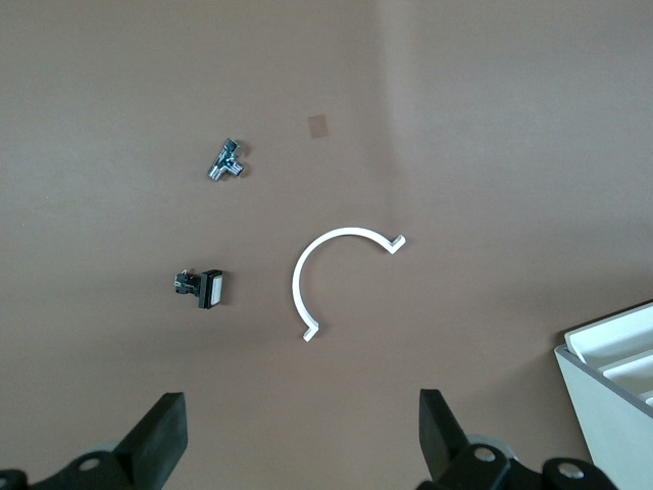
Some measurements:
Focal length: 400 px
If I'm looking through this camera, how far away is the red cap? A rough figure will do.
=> I don't see a red cap.
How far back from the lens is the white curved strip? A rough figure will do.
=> It's 56 centimeters away.
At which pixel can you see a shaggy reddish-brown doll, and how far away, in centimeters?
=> I don't see the shaggy reddish-brown doll anywhere in the frame.
